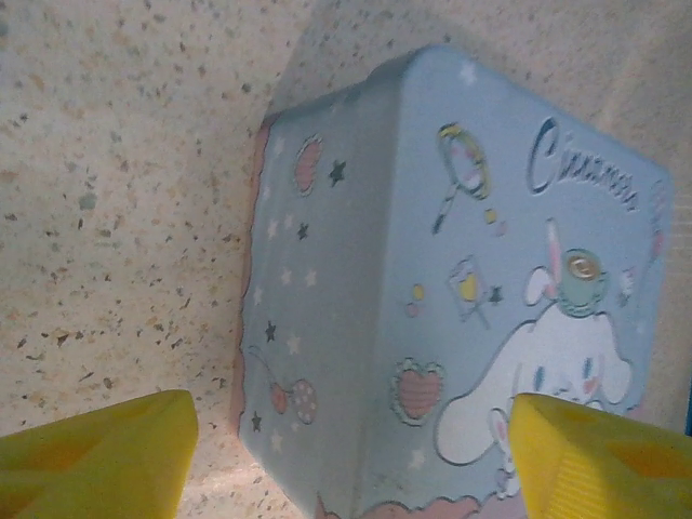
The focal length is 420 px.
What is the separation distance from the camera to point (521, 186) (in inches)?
4.50

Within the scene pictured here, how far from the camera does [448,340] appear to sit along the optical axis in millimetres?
103

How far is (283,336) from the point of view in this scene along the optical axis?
12.1 cm

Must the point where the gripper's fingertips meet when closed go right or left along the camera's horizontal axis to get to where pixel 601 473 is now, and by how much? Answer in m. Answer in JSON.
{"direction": "right", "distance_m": 0.036}

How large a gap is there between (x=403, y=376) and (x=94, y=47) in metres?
0.122

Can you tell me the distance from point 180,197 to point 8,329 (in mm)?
58

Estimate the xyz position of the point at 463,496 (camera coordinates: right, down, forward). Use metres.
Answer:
(0.032, 0.065, 0.114)

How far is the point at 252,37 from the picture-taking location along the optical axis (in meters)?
0.143

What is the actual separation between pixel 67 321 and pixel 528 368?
5.35 inches

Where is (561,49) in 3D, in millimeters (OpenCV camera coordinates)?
(136, -132, 263)

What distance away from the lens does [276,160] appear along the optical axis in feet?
0.441

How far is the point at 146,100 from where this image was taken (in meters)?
0.125

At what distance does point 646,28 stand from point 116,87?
400 mm

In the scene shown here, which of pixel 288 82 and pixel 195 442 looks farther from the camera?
pixel 288 82

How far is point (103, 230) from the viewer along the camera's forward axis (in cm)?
12.2

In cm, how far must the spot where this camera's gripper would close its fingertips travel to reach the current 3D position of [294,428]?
2.7

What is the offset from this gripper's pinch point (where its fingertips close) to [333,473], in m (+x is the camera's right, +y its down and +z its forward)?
(-0.004, 0.015, 0.003)

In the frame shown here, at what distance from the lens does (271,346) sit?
12.7 centimetres

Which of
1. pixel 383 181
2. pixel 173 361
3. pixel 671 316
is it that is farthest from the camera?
pixel 671 316

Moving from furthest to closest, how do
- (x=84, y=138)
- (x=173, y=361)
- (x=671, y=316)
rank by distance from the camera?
1. (x=671, y=316)
2. (x=173, y=361)
3. (x=84, y=138)

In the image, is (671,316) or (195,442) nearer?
(195,442)

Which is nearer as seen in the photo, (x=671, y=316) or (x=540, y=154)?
(x=540, y=154)

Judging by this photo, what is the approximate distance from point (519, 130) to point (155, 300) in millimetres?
118

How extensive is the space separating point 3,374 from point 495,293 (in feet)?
0.437

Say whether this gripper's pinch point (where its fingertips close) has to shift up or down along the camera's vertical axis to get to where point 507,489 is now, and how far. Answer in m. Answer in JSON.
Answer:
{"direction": "down", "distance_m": 0.036}

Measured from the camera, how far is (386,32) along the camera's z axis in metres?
0.178

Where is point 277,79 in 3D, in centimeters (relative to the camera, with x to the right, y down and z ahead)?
(-2.5, -6.4, 15.0)
